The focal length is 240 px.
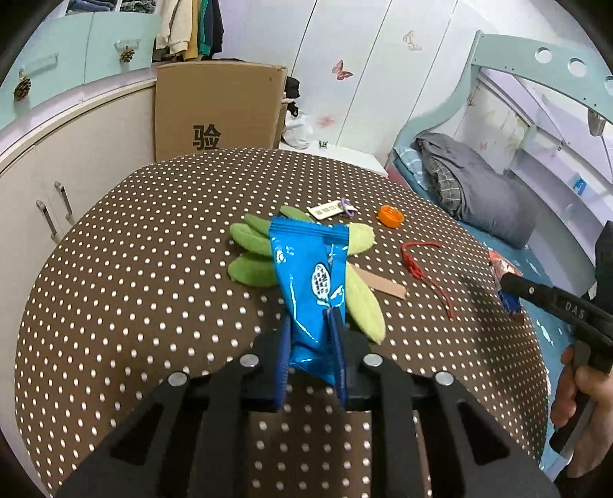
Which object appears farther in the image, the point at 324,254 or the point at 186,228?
the point at 186,228

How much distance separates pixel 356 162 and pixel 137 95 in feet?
3.806

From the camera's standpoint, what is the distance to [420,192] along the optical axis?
1.156 m

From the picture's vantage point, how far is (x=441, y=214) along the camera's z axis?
33.5 cm

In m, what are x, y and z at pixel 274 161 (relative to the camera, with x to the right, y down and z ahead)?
(-0.046, -0.132, 0.309)

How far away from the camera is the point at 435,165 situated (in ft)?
3.593

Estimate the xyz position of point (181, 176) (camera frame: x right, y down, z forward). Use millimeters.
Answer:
(-150, -95, 238)

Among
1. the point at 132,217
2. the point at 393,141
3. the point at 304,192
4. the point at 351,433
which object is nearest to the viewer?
the point at 351,433

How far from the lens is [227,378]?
65mm

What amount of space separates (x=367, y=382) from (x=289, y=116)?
1304mm

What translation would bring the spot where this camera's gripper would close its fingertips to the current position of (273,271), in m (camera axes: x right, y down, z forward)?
(-0.024, -0.024, 0.037)

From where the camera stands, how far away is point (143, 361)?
103mm

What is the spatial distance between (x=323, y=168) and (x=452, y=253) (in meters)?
0.215

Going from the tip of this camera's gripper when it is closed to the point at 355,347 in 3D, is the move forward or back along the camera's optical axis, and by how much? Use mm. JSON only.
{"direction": "back", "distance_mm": 45}

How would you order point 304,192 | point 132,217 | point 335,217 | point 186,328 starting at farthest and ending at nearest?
point 304,192 > point 335,217 > point 132,217 > point 186,328

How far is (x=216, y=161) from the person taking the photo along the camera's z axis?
0.277 meters

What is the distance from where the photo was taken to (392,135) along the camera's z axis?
53.85 inches

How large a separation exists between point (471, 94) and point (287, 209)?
1804 mm

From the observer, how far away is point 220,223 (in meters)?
0.197

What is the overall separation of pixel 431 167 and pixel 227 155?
1.214 metres

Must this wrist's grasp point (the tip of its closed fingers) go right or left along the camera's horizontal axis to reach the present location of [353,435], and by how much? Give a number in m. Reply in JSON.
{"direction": "right", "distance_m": 0.026}

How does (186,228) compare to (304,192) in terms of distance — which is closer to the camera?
(186,228)

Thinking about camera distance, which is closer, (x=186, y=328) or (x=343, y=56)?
(x=186, y=328)

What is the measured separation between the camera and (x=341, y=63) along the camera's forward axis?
1028mm

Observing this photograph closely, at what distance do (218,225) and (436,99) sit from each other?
1681mm

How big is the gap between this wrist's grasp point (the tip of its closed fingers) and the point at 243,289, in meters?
0.054

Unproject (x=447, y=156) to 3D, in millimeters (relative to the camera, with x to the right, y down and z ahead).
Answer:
(795, -571, 1087)
